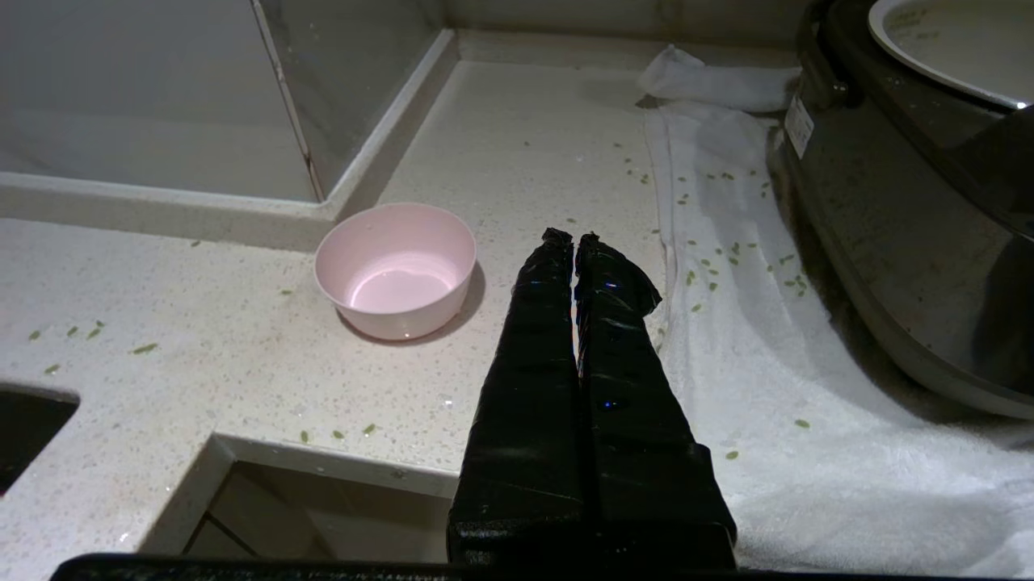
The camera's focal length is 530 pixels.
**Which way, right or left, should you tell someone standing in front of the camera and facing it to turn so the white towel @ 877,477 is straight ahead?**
left

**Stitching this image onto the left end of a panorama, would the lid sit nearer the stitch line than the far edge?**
yes

